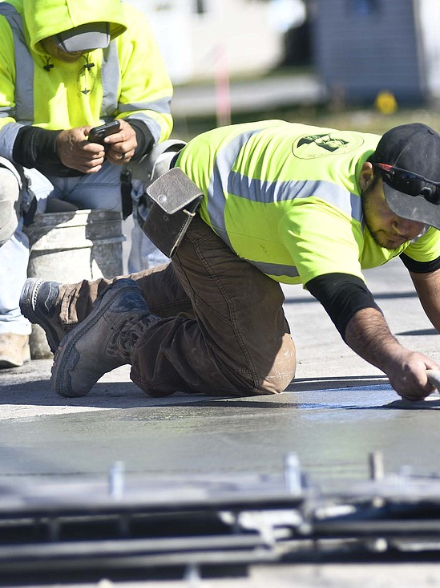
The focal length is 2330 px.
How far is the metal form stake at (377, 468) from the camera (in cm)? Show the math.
Endpoints: (375, 451), (377, 481)
Actual span ~ 7.9 cm
Span in the image = sqrt((377 - 375)**2 + (481 - 451)**2) = 30 px
Depth = focal length * actual span / span in the image = 2330 * 7.9 / 30 = 613.6 cm
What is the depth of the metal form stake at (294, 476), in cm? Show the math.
Endpoints: (292, 452), (293, 494)
Actual span ~ 10.8 cm
Span in the image = sqrt((293 - 292)**2 + (494 - 452)**2) = 42 px
Depth = focal length * actual span / span in the image = 2330 * 10.8 / 42 = 599.1 cm
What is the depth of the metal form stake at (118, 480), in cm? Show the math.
Endpoints: (117, 461), (117, 499)
Actual span ~ 9.7 cm
Span in the image = 499 - 461 = 38 px
Depth = focal length * actual span / span in the image = 2330 * 9.7 / 38 = 594.8 cm
